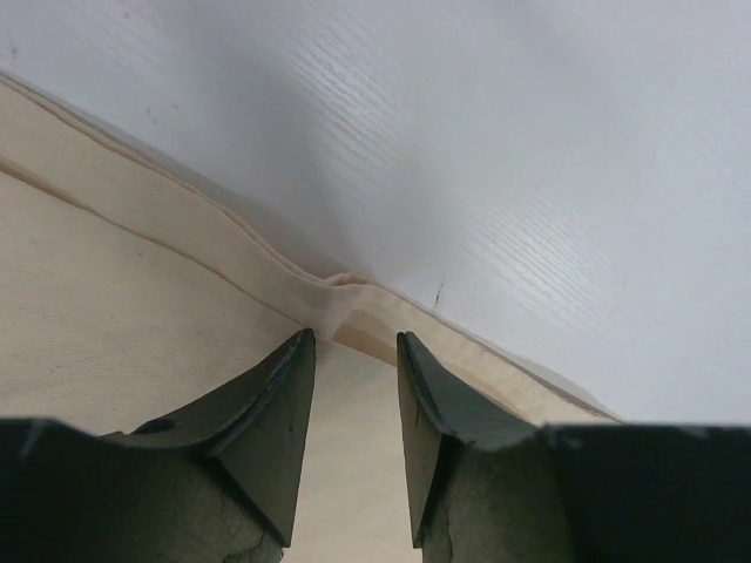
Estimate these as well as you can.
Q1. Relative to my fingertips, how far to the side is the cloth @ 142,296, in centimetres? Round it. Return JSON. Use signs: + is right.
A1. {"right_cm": -7}

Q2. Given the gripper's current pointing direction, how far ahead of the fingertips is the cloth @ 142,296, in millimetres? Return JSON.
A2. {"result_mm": 10}

